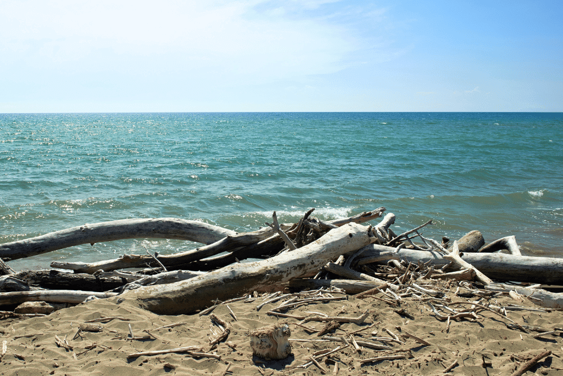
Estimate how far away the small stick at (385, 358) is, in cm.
301.8
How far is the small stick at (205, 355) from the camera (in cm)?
307.6
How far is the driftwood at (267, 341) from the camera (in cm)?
298.4
